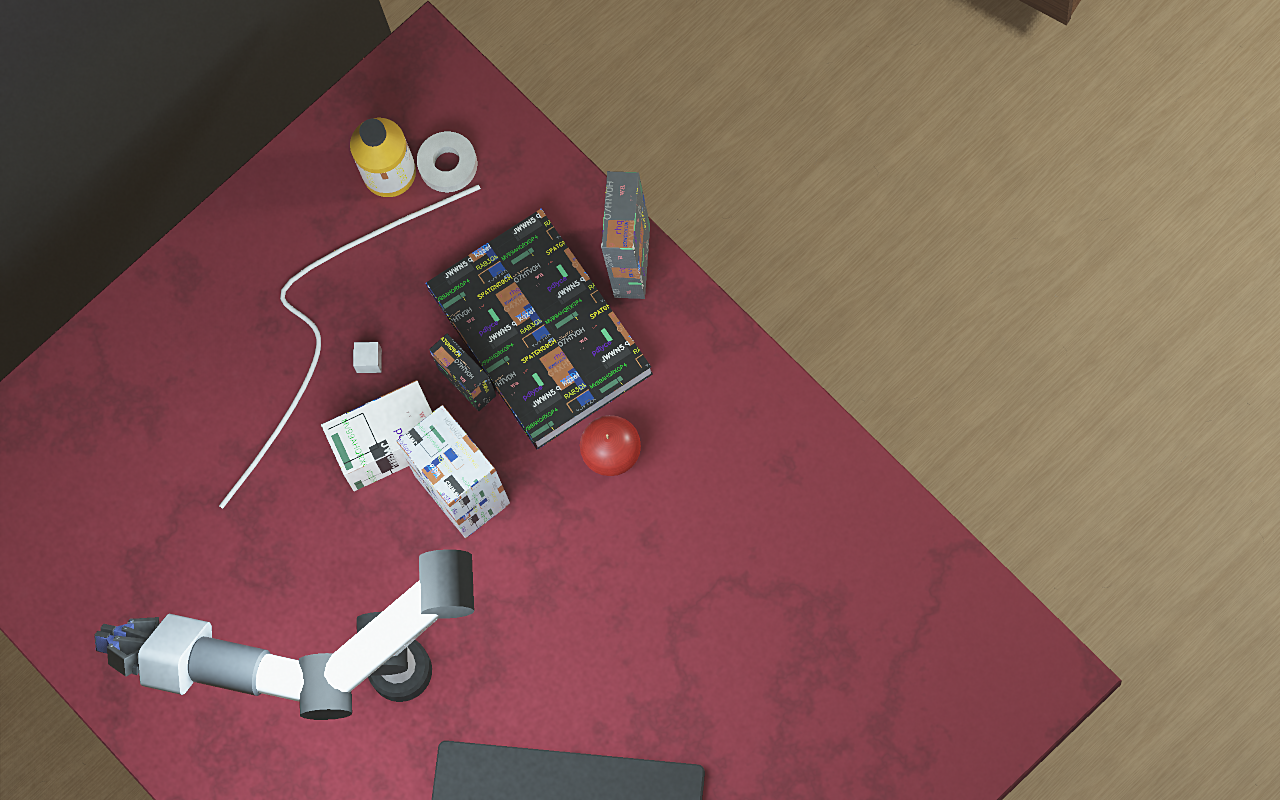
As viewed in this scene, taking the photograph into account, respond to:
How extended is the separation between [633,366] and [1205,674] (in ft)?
3.621

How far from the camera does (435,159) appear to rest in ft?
13.122

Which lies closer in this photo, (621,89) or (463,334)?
(463,334)

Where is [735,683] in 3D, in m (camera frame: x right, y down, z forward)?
(0.108, 0.322, 3.795)

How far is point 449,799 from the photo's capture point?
12.366ft

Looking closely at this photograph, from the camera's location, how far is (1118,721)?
4537 millimetres

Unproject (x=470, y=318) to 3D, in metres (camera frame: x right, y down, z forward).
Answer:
(-0.198, -0.095, 3.911)

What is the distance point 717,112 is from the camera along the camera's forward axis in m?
4.833

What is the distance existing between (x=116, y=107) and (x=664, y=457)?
80.7 centimetres

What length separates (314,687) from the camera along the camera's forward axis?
3483 millimetres

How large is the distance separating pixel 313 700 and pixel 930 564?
762 millimetres

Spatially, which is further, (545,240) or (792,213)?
(792,213)

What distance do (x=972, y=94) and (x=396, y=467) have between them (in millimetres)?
1309

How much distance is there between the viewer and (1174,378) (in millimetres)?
4668

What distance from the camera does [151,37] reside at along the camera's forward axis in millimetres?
3990

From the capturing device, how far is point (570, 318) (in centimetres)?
390.2
